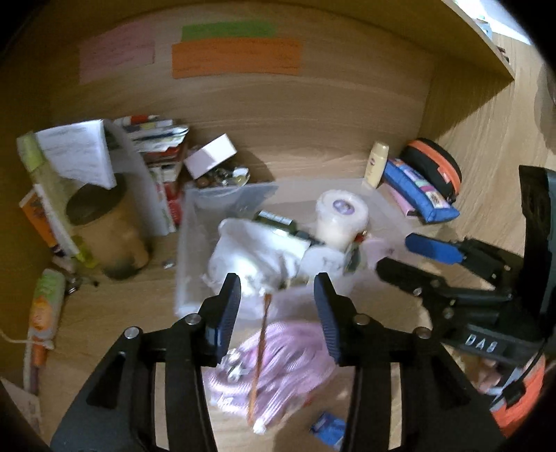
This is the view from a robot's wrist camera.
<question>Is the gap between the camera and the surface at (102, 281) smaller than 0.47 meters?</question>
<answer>Yes</answer>
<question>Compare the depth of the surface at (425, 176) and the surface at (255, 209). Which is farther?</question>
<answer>The surface at (425, 176)</answer>
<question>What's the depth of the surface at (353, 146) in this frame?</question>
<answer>Around 0.403 meters</answer>
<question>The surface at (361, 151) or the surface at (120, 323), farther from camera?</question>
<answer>The surface at (361, 151)</answer>
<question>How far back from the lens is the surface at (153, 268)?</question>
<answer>Around 0.245 meters</answer>
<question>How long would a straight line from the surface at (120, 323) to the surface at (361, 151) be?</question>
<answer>Around 0.512 meters</answer>
